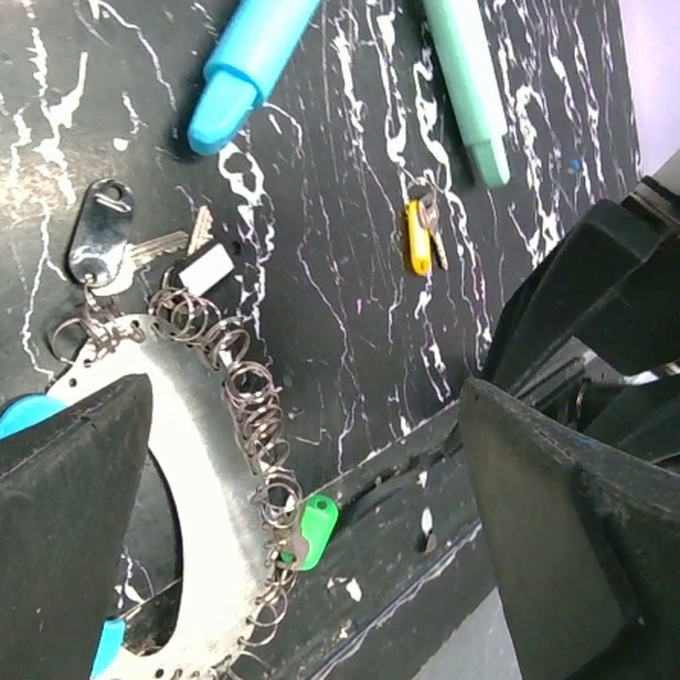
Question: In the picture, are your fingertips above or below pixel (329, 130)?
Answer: below

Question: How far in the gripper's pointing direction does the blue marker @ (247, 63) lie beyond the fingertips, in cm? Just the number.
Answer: 18.1

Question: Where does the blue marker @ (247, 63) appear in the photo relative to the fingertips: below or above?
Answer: above

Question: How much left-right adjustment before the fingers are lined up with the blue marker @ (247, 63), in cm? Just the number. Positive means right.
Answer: -2.8

